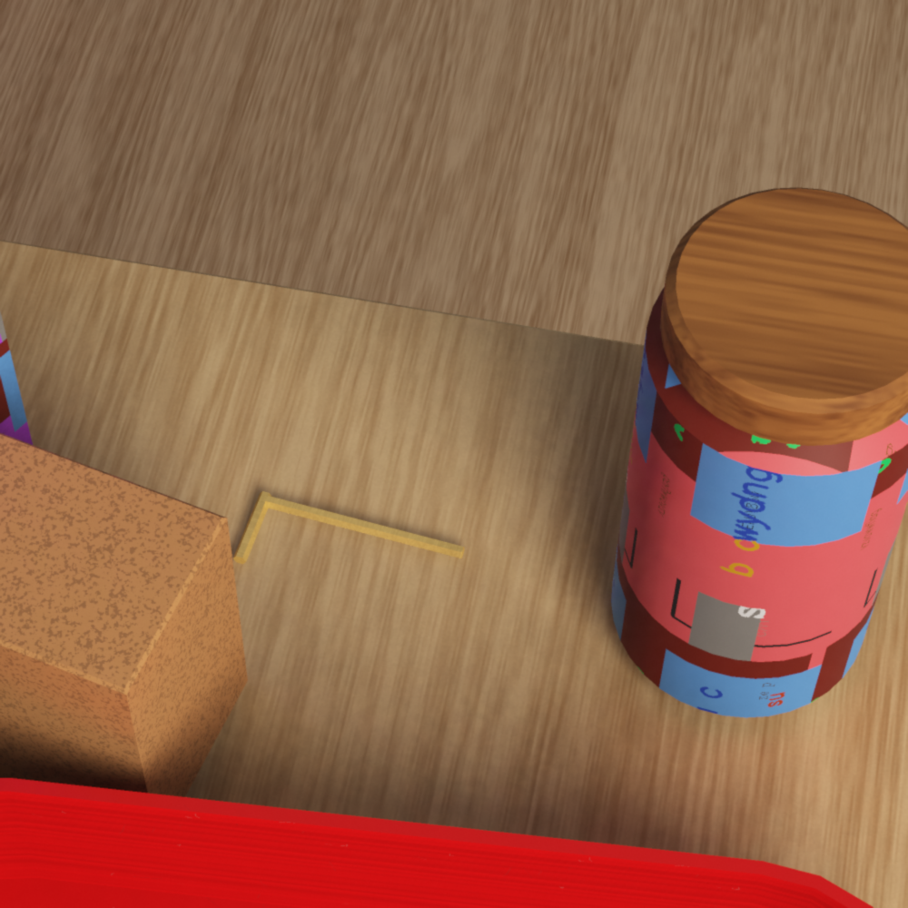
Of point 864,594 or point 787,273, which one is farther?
point 864,594

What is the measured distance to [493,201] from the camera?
1.776 metres

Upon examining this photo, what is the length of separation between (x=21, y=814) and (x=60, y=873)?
3.0 centimetres

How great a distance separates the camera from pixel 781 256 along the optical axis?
47.0 cm

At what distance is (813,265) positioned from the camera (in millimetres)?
469

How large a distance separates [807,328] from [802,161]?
1.371m

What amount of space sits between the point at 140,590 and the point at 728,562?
124 mm

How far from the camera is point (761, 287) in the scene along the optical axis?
1.528ft

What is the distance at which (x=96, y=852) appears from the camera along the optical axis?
51.3 cm

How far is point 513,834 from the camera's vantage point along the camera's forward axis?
488 mm

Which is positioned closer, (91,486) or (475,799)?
(91,486)

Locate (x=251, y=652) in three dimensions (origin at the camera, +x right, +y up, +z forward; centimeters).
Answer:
(-4.9, -4.8, 56.6)

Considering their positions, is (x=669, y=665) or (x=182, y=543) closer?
(x=182, y=543)

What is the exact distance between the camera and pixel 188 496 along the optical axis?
0.590 metres

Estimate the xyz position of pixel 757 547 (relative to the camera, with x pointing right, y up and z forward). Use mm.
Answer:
(63, -20, 489)

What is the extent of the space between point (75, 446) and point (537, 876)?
0.582 ft

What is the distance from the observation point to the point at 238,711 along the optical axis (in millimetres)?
557
